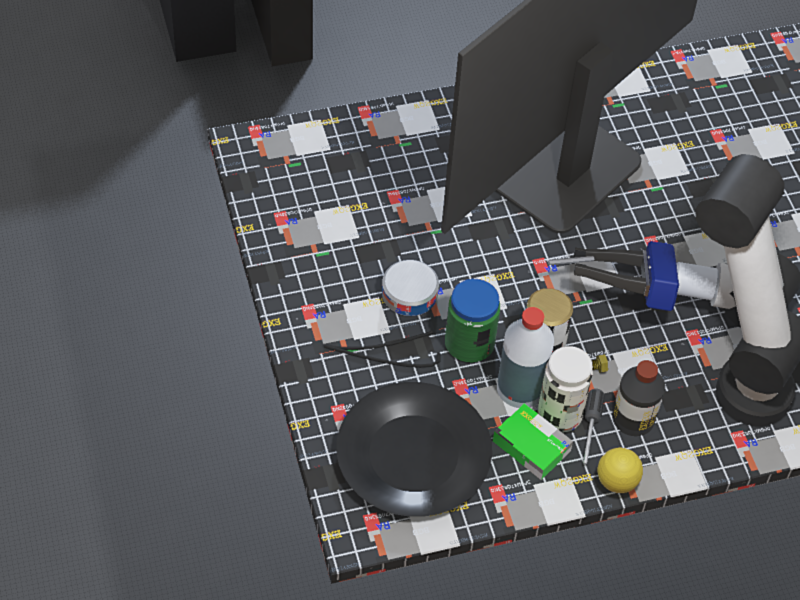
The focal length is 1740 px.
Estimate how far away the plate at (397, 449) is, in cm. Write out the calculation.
Actual span ≈ 21.9 cm
Opposite edges: (336, 449), (491, 449)
Span in the image = 491 − 336 = 155 px
Depth = focal length × actual span / span in the image = 1740 × 21.9 / 155 = 245.8 cm
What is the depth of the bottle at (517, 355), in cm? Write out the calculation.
Actual span ≈ 6.4 cm
Opposite edges: (502, 352), (547, 361)
Span in the image = √((547 − 502)² + (361 − 352)²) = 46 px
Depth = focal length × actual span / span in the image = 1740 × 6.4 / 46 = 242.1 cm
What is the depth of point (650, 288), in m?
2.513
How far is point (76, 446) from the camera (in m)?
3.351
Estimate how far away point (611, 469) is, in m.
2.410
